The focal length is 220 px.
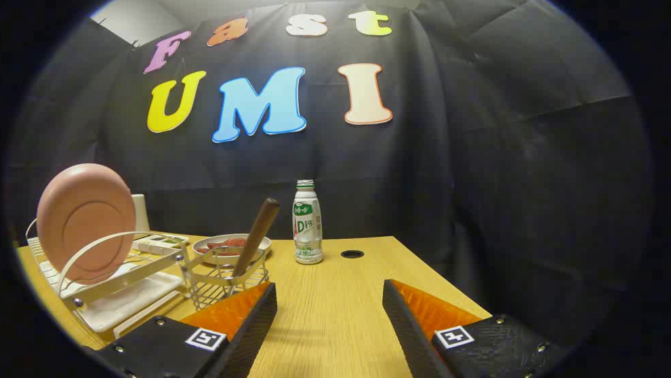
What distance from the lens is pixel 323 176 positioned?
70.0 cm

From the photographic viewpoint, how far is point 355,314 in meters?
0.221

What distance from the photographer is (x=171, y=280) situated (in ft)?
0.843

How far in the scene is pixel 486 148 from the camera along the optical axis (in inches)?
21.34

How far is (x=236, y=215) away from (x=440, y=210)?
685mm

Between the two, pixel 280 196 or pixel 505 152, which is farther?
pixel 280 196

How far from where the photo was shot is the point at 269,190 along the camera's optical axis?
701 millimetres

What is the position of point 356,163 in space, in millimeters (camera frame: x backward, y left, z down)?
(-701, -68, -92)

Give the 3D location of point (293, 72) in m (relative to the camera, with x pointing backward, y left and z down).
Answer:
(-0.738, 0.161, -0.518)

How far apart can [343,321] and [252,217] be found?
56.9cm

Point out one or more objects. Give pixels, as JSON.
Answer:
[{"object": "shallow dish", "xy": [230, 246]}, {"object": "white wire dish rack", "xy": [116, 283]}, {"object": "pink plate", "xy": [85, 222]}, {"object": "small wire basket", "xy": [225, 283]}]

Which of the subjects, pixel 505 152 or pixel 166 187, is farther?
pixel 166 187

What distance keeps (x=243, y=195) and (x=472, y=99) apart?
0.848 m

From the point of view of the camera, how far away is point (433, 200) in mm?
684

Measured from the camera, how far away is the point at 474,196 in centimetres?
58.8

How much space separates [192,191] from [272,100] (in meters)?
0.484

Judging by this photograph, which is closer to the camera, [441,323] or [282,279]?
[441,323]

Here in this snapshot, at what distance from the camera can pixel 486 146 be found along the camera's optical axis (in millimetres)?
542
